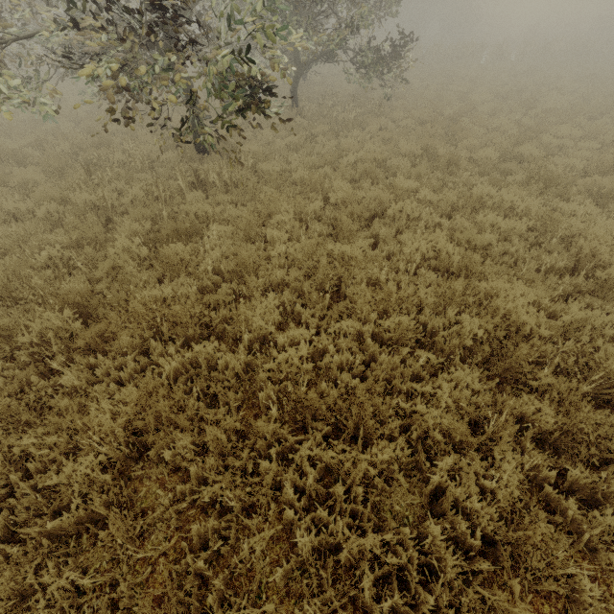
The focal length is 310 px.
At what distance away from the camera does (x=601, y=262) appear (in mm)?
4988

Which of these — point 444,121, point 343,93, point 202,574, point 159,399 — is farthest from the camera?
point 343,93

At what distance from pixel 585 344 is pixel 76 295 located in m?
7.15

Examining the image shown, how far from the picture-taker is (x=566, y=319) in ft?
13.6

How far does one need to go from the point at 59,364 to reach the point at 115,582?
8.69ft

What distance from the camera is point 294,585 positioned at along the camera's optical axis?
2.58 meters

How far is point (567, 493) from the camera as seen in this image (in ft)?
10.0

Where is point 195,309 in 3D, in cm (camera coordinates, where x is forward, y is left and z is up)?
(447, 163, -3)

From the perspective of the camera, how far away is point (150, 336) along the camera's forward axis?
421cm

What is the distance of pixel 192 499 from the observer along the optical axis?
9.87ft

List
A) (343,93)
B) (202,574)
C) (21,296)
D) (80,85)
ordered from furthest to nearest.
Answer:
(80,85), (343,93), (21,296), (202,574)

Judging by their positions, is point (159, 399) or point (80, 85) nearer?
point (159, 399)

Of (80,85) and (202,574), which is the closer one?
(202,574)

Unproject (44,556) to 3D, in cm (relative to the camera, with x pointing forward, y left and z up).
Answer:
(261, 223, -213)

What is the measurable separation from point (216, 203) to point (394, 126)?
898 centimetres

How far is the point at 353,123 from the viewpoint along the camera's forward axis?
1152 centimetres

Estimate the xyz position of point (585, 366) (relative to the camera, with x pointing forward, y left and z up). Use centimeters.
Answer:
(364, -330, -71)

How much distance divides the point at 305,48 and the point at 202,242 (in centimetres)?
394

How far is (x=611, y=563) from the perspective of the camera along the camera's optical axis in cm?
266

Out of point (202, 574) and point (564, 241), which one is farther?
point (564, 241)

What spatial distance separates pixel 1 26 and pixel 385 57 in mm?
11523

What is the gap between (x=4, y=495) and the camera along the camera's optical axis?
305 cm

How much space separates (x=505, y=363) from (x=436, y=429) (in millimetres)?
1524
